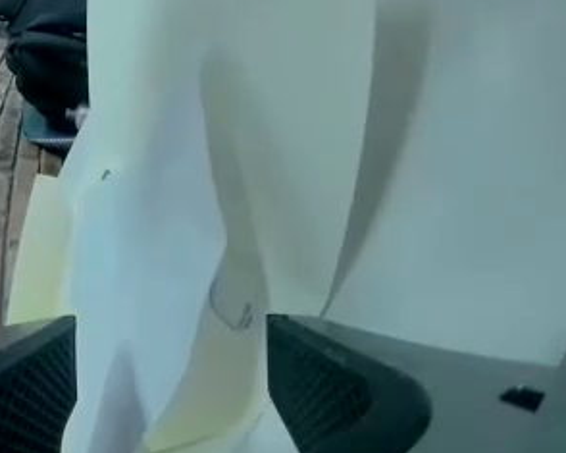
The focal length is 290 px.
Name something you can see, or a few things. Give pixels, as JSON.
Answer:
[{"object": "sheet", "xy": [224, 39]}]

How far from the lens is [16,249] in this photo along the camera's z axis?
0.36 m

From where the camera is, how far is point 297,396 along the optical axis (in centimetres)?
8.1

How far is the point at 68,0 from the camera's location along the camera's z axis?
26.70 inches

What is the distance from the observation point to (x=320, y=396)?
0.07 metres

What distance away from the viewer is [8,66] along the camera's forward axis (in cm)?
38.5

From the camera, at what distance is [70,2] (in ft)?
2.23
